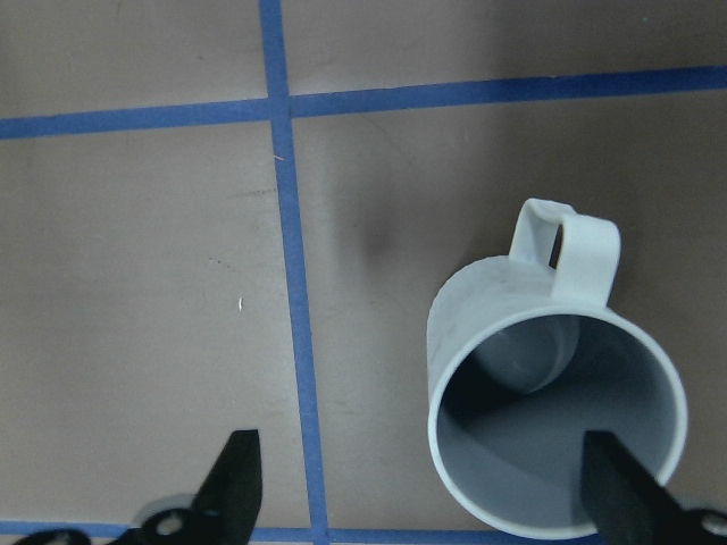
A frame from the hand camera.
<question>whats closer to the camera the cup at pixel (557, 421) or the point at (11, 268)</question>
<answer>cup at pixel (557, 421)</answer>
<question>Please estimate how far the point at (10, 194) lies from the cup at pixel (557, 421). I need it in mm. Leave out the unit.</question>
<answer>280</answer>
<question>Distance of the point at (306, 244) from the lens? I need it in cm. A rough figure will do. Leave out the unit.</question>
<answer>26</answer>
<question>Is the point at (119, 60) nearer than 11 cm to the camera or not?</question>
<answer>No.</answer>
